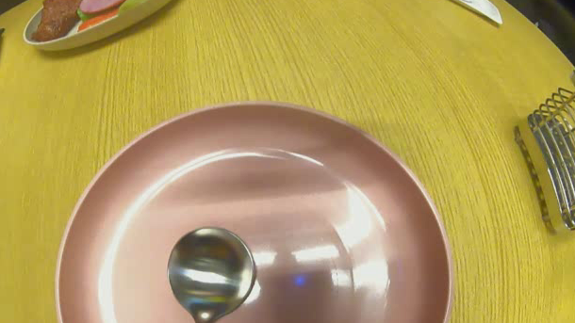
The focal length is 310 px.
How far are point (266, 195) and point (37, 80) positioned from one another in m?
0.25

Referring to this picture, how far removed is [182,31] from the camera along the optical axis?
0.23 meters

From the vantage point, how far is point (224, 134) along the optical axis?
0.516ft

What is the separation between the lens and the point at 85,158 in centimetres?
17.1

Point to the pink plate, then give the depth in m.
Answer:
[402,212], 0.145 m

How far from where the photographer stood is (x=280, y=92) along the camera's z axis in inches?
7.67

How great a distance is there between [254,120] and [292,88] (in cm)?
5.6

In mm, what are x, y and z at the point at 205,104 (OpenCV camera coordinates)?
(-49, -43, 190)

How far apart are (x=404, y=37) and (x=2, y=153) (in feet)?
1.16

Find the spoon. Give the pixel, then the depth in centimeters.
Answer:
(199, 307), 12.4 centimeters

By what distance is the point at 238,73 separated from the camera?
20.2 centimetres

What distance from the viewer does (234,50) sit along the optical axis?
21.4 cm

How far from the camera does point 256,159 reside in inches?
6.28

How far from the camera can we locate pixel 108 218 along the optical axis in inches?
5.38

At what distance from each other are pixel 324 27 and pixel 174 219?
20.4 centimetres

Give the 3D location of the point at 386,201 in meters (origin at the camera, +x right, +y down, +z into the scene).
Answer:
(0.050, 0.020, 0.149)

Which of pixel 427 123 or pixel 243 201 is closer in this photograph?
pixel 243 201

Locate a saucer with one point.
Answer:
[484, 6]

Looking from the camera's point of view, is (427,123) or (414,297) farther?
(427,123)
